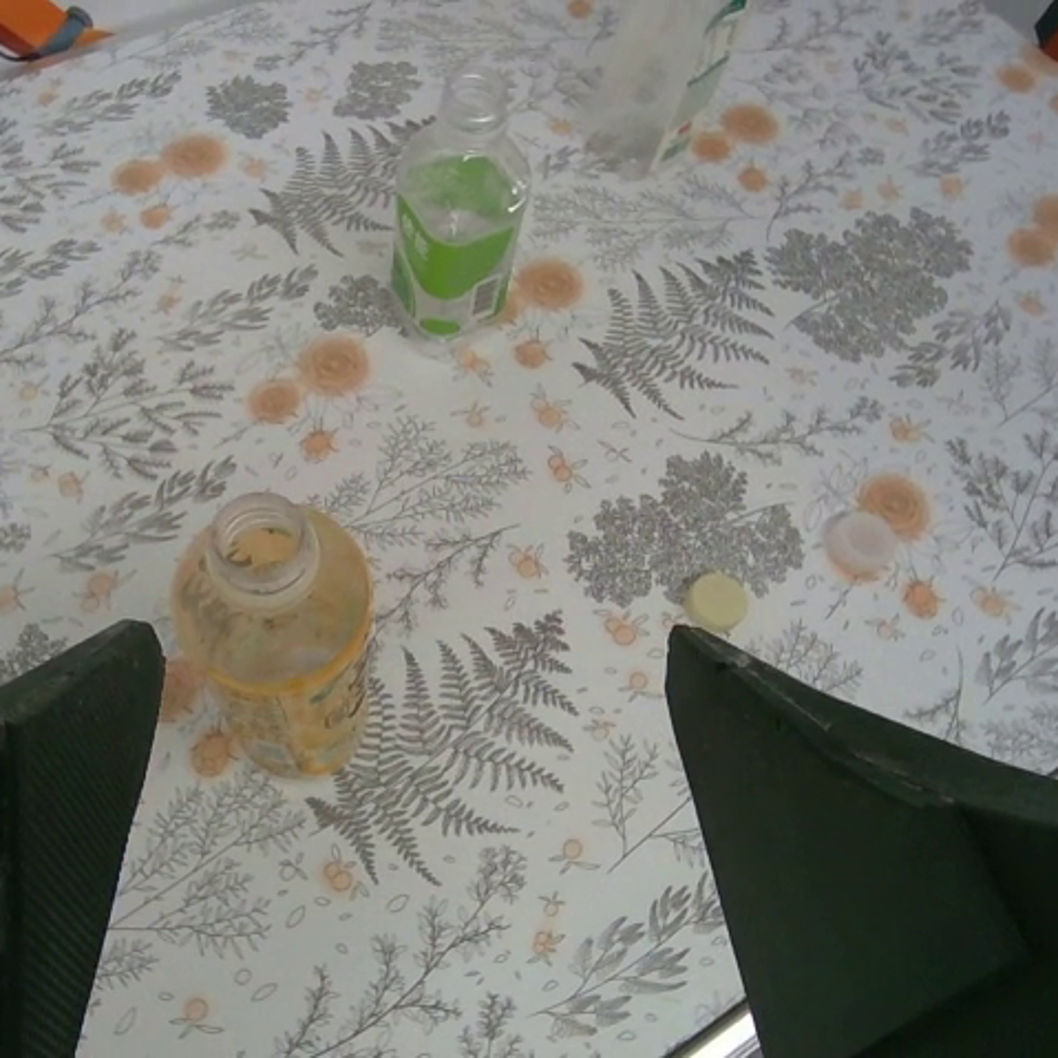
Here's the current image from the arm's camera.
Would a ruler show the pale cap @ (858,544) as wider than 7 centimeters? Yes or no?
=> no
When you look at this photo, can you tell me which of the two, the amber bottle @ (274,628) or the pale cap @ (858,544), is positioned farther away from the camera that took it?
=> the pale cap
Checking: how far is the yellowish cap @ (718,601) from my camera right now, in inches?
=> 17.4 inches
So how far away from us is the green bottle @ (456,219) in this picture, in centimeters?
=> 41.7 centimeters
